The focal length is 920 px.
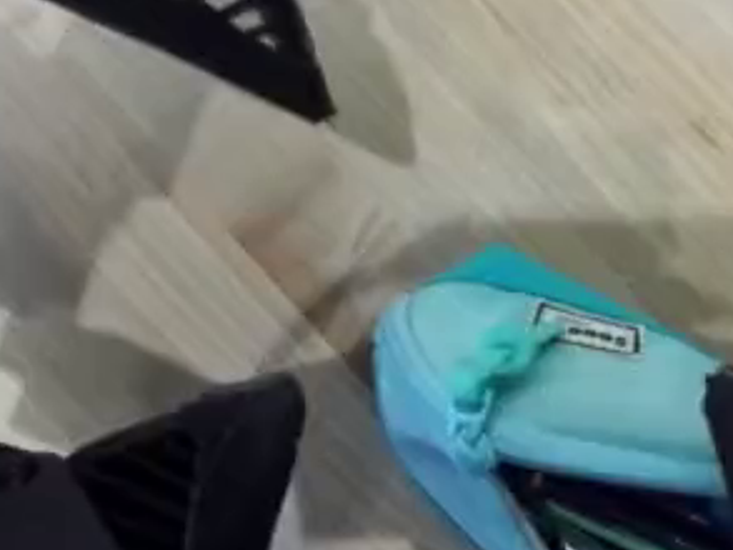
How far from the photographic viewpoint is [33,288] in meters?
0.34

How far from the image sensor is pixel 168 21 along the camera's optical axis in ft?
0.65

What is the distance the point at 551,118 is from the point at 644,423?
130 millimetres

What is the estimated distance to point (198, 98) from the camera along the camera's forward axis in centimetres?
33.1

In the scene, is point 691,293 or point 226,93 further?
point 226,93

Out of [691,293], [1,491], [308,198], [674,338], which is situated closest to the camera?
[1,491]

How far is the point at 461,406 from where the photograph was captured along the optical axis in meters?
0.22

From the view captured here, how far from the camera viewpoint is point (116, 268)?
33.5 centimetres

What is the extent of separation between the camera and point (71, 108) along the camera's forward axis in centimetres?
33.8

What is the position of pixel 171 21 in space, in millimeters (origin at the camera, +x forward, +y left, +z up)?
(199, 39, 52)

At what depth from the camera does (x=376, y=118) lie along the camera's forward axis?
1.057ft

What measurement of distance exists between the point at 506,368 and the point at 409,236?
3.98 inches

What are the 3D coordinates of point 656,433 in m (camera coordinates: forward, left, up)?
(0.216, -0.071, -0.039)

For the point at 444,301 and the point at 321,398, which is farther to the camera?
the point at 321,398

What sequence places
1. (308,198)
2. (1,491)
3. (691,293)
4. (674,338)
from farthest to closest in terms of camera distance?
(308,198) > (691,293) > (674,338) > (1,491)

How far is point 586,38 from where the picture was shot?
0.31m

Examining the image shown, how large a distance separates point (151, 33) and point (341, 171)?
130mm

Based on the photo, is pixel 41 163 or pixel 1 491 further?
pixel 41 163

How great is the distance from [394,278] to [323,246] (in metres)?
0.03

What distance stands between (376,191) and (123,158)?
88mm

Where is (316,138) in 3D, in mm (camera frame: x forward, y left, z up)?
(325, 16, 47)

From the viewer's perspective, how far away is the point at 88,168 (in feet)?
1.10

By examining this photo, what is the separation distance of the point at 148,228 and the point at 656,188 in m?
0.18
